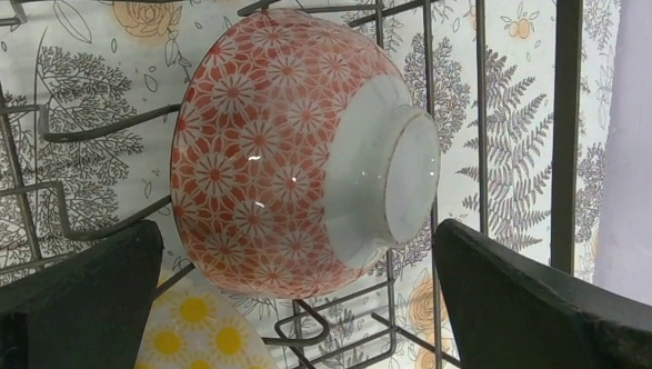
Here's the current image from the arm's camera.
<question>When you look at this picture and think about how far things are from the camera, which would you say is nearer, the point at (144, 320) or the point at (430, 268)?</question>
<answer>The point at (144, 320).</answer>
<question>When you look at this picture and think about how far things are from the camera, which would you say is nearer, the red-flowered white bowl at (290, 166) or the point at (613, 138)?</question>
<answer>The red-flowered white bowl at (290, 166).</answer>
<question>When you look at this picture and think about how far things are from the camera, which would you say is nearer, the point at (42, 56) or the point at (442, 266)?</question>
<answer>The point at (442, 266).</answer>
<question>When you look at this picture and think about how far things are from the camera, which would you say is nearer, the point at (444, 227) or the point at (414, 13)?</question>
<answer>The point at (444, 227).</answer>
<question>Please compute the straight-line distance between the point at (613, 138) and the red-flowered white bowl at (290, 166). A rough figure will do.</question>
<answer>36 cm.</answer>
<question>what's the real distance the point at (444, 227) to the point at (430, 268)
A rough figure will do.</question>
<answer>19 cm.</answer>
